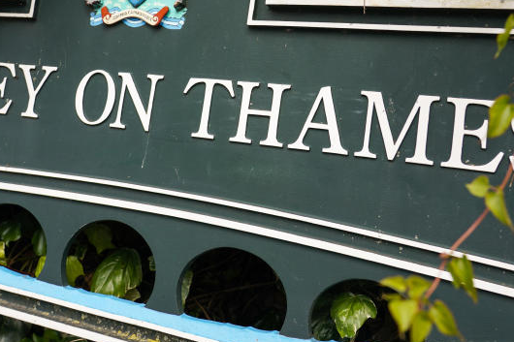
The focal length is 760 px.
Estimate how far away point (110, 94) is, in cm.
139.1
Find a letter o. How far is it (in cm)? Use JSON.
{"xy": [81, 98], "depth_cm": 141.5}
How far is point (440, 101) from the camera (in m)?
1.146
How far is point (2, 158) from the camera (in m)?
1.480
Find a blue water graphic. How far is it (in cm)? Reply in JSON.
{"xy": [176, 323], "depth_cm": 126.9}
